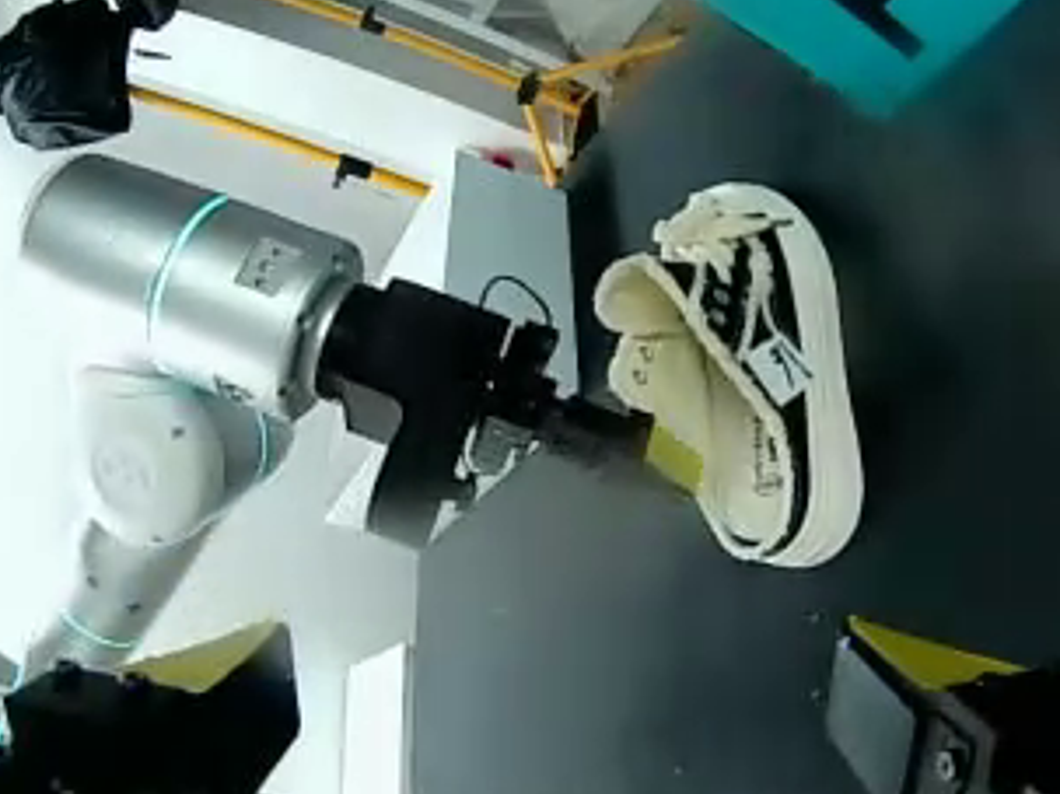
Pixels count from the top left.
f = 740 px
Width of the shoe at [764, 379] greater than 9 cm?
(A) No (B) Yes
(B)

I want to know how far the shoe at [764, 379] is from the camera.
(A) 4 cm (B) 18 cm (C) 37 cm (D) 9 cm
(C)

